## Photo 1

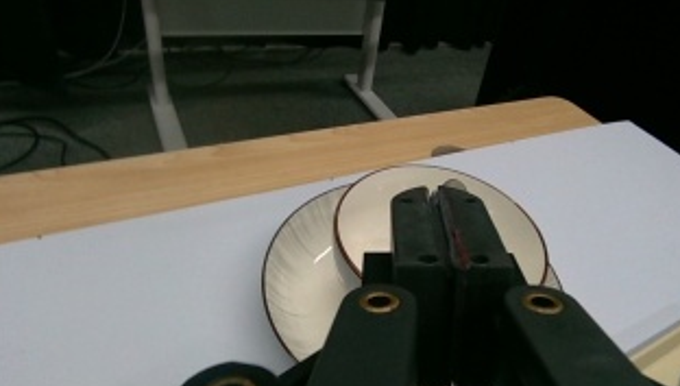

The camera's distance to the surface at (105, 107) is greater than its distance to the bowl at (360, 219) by 147.0 centimetres.
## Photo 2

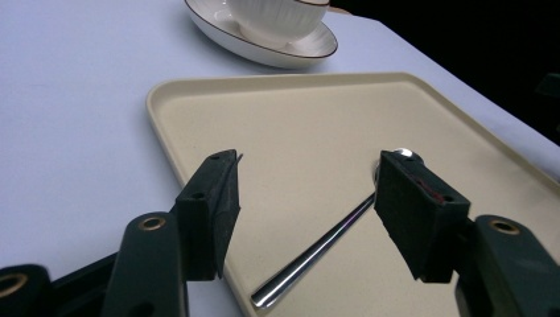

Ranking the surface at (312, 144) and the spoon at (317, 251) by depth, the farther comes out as the surface at (312, 144).
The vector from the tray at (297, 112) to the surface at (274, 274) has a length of 15.5 centimetres.
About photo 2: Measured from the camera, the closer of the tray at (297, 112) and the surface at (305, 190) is the surface at (305, 190).
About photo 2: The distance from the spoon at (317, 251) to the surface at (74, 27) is 27.4 centimetres.
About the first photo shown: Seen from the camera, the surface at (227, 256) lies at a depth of 31.9 centimetres.
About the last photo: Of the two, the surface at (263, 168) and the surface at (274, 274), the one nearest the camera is the surface at (274, 274).
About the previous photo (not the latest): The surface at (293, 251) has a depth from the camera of 29.7 centimetres.
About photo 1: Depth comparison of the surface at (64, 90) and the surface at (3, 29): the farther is the surface at (64, 90).
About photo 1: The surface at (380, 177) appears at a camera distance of 28.3 centimetres.
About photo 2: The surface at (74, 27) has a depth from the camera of 24.7 centimetres.
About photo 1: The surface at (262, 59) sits 211.0 centimetres from the camera.
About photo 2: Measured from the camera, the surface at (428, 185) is 7.8 centimetres away.
